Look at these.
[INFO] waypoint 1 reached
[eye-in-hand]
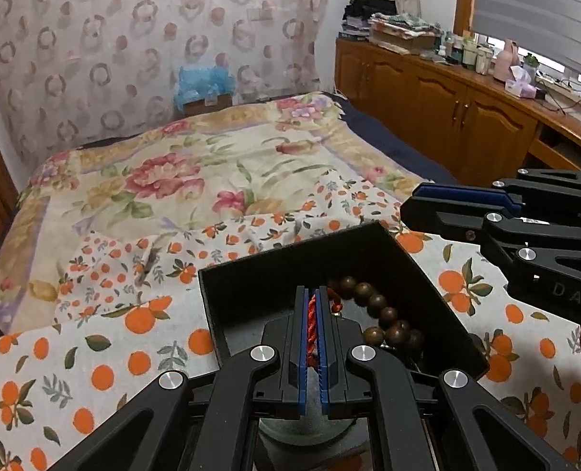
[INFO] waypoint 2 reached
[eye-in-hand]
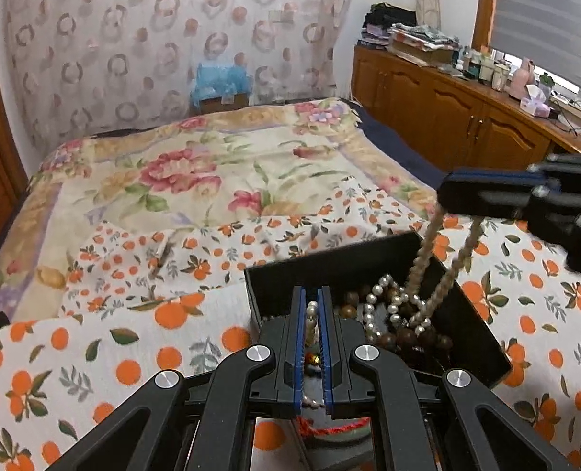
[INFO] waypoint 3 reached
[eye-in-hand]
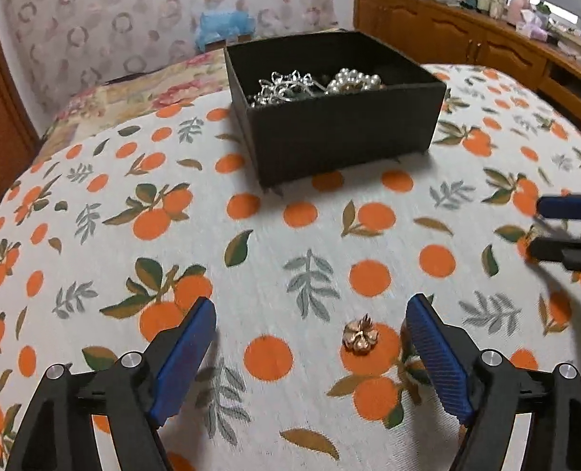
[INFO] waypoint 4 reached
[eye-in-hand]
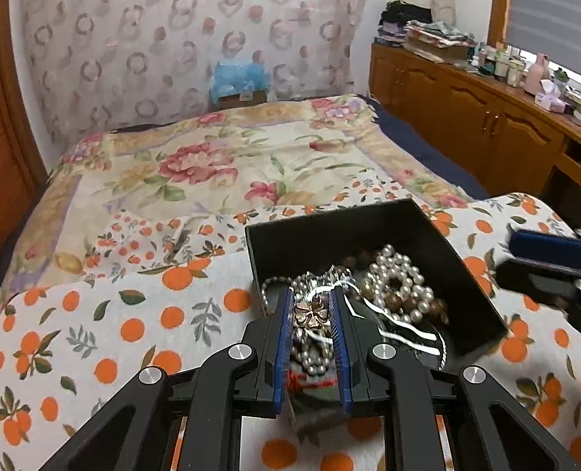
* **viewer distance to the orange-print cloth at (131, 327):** 20 centimeters.
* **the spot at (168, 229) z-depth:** 61 centimeters.
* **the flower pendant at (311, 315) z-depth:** 18 centimeters.
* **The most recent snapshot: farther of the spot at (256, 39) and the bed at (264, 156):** The spot at (256, 39).
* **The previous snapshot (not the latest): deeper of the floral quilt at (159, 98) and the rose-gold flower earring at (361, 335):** The floral quilt.
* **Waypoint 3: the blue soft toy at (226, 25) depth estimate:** 150 centimeters.
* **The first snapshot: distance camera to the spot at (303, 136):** 104 centimeters.
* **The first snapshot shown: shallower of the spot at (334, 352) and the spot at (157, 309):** The spot at (334, 352).
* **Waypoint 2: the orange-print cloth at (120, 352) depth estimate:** 18 centimeters.
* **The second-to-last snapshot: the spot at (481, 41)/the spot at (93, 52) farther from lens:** The spot at (93, 52).
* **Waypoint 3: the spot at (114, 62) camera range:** 143 centimeters.
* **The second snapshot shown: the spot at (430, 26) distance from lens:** 142 centimeters.
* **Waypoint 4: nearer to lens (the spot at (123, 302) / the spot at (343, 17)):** The spot at (123, 302).
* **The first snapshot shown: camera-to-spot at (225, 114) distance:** 115 centimeters.
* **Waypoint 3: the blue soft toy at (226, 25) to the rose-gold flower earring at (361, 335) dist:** 200 centimeters.
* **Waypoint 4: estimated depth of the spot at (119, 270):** 57 centimeters.
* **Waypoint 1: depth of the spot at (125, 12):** 113 centimeters.
